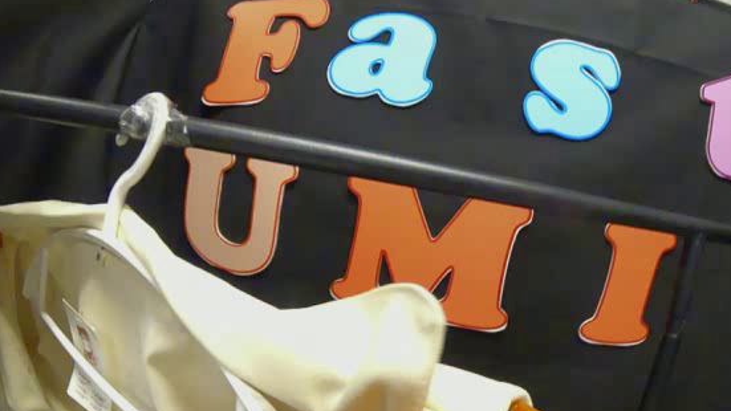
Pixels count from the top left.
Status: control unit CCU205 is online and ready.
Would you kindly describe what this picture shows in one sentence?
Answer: A cream garment hangs on a white hanger from a black rail, in front of a dark backdrop decorated with large colourful letters.
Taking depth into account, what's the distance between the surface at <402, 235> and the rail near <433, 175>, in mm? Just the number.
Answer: 606
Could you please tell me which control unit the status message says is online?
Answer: Control unit CCU205
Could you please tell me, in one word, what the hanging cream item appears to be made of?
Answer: Fabric
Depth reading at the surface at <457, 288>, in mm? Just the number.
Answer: 827
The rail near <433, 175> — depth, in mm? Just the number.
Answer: 261
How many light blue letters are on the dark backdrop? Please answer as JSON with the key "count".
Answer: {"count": 2}
